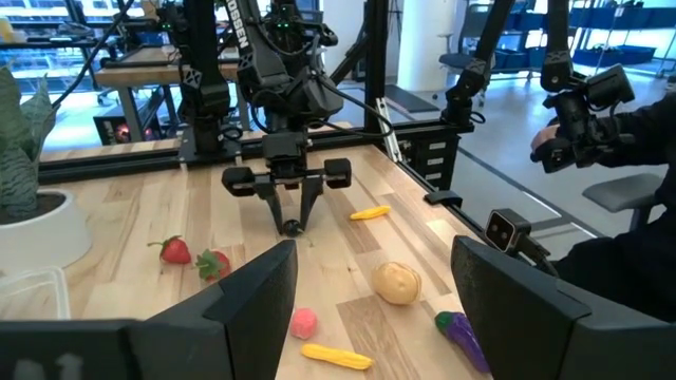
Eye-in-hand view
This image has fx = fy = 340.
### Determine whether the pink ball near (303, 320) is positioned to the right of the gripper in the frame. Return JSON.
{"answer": false}

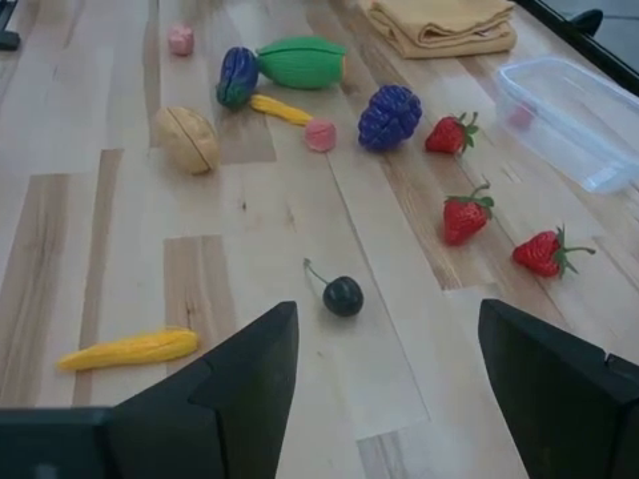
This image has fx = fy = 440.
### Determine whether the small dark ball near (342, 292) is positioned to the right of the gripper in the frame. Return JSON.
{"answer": false}

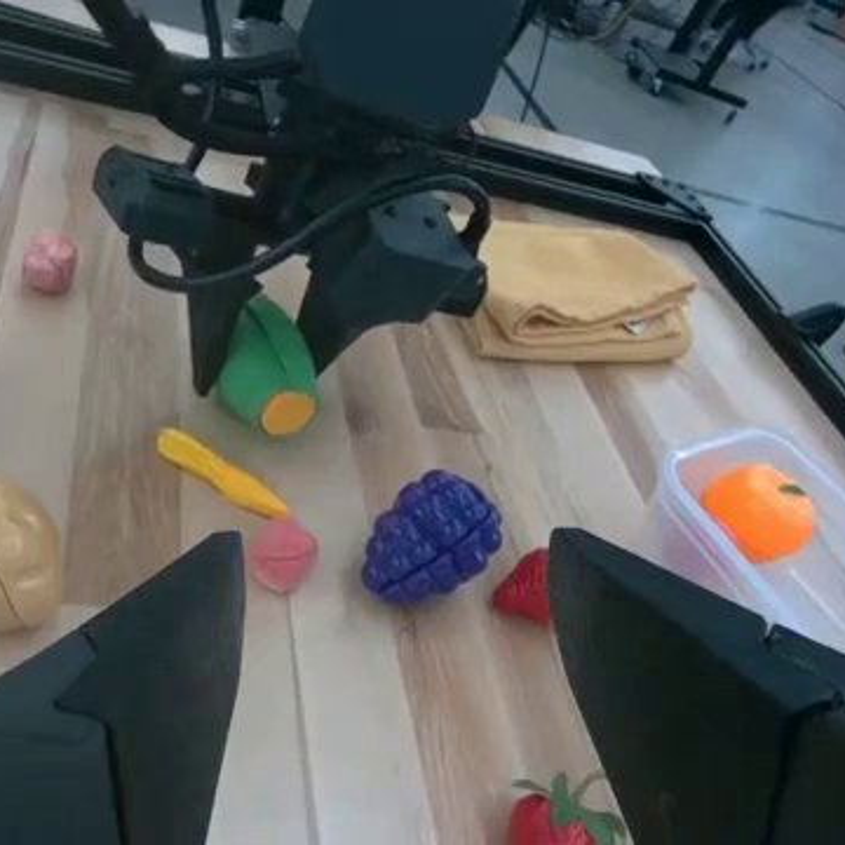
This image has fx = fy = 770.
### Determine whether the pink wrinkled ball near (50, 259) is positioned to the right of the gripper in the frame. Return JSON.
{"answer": false}

